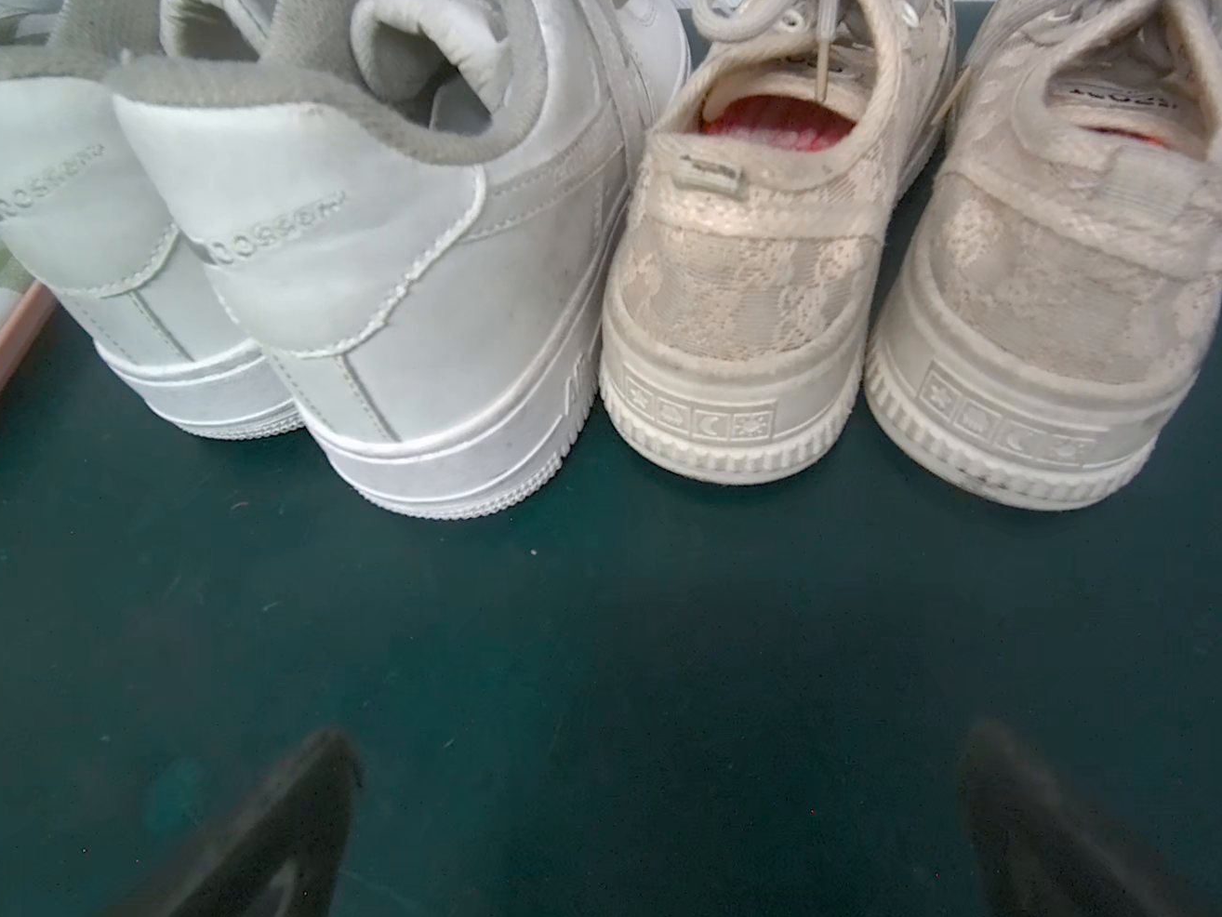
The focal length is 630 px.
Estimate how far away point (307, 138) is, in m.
0.106
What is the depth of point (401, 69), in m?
0.172
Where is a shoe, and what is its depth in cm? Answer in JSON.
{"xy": [773, 307], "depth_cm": 14.8}
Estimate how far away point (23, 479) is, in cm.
21.0
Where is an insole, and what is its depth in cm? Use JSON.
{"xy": [773, 121], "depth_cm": 17.7}
